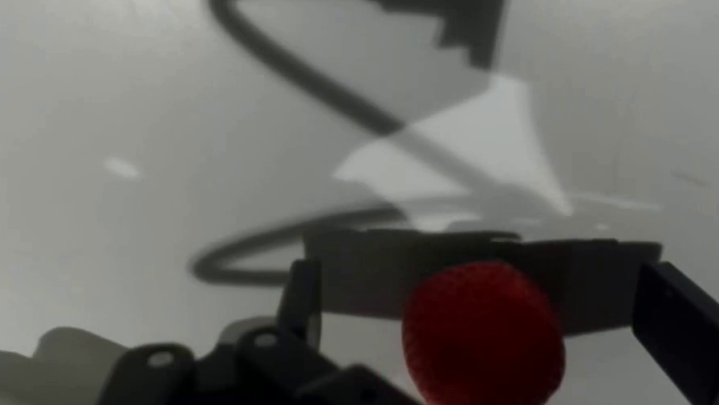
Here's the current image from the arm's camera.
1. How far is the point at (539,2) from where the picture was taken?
In camera coordinates, the point at (539,2) has a depth of 0.147 metres.
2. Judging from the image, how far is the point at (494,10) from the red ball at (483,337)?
The distance separating the point at (494,10) and the red ball at (483,337) is roughly 0.082 metres.
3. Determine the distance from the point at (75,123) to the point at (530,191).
The point at (75,123) and the point at (530,191) are 0.129 metres apart.
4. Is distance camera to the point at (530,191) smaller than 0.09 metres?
No.
